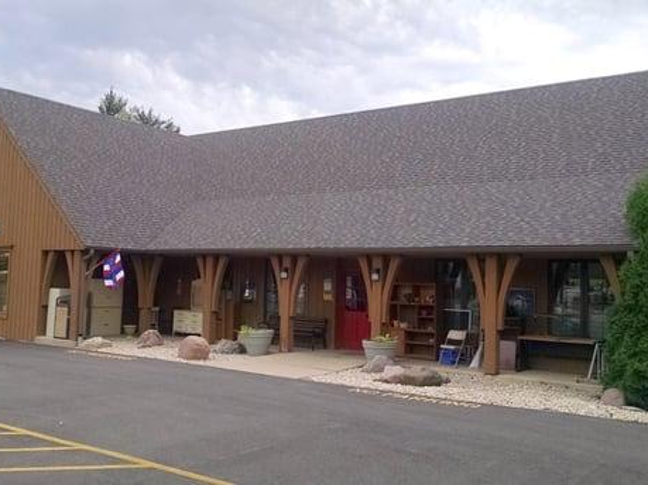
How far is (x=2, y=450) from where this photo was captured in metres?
7.26

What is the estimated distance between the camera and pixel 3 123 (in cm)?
2081

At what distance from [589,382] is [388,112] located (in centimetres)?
1201

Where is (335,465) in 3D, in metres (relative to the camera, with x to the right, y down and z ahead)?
(0.11, 2.17, 6.97)

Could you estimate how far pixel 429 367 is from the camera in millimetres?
15294

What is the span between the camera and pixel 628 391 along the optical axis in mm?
11018

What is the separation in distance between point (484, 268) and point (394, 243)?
1.94m

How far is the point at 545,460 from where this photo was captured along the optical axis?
7388 mm

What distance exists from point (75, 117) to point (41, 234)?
228 inches

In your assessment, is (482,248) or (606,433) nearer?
(606,433)

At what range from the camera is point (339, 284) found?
1879 centimetres

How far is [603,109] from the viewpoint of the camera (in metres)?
18.0

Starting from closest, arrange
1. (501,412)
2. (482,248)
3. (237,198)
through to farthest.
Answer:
(501,412) → (482,248) → (237,198)

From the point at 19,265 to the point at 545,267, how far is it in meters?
14.1

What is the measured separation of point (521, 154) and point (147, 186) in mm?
11461

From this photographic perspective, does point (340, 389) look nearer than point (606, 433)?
No

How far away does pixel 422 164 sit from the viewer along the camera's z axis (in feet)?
62.8

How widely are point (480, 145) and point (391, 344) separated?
6.58 meters

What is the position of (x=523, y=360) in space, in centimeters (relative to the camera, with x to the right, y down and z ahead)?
(421, 249, 1524)

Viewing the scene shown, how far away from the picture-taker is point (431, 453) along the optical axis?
24.8 ft

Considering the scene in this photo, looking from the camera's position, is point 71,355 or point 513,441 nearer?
point 513,441

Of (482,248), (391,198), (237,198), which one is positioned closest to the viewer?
(482,248)

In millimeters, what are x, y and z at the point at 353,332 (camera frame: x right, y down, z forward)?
(768, 2322, 18648)
